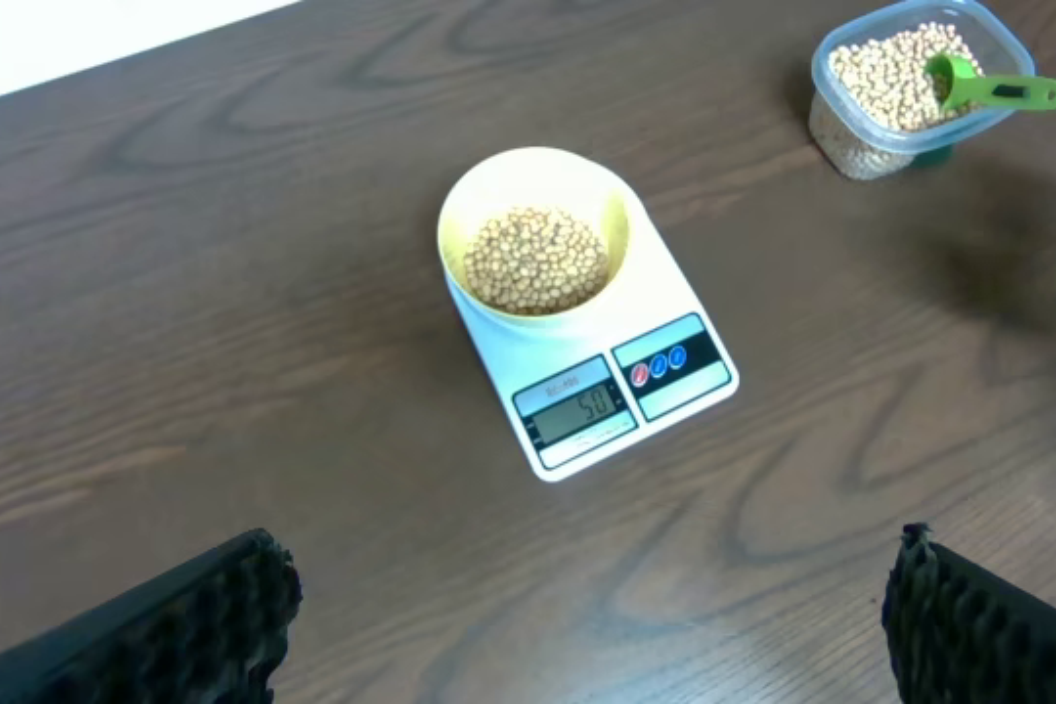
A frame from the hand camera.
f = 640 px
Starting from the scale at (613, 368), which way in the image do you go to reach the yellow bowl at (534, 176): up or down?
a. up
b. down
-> a. up
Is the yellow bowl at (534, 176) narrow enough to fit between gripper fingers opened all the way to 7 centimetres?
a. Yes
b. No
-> b. No
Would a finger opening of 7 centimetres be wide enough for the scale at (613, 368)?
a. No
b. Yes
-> a. No
